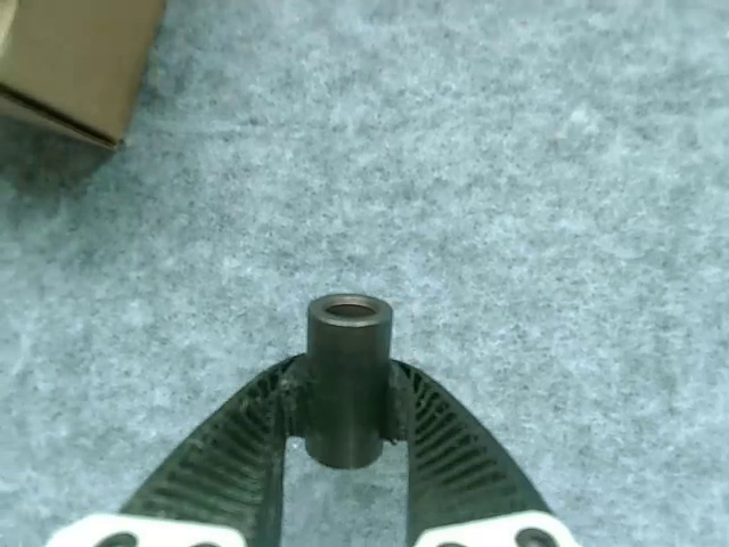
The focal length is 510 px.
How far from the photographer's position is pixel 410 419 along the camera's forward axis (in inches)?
4.07

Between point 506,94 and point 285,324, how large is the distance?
0.09 metres

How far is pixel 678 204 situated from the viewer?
14.0 cm

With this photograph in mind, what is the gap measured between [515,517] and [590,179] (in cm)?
9.9

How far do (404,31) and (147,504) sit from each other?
0.13 m

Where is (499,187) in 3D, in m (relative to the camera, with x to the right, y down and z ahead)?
(0.034, -0.024, 0.145)

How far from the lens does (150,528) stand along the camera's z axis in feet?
0.23

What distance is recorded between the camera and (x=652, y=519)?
5.41 inches

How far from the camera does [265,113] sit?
0.15 meters

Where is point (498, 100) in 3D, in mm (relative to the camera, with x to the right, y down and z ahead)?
(34, -49, 146)

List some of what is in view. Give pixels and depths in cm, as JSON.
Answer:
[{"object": "box", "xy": [68, 68], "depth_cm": 12.8}, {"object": "short dark sleeve", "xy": [350, 331], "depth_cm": 10.6}]

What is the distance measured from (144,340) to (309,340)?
0.07 metres

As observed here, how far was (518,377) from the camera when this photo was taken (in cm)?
14.2

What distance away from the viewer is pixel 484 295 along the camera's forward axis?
0.14m

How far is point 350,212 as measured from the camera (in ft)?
0.49
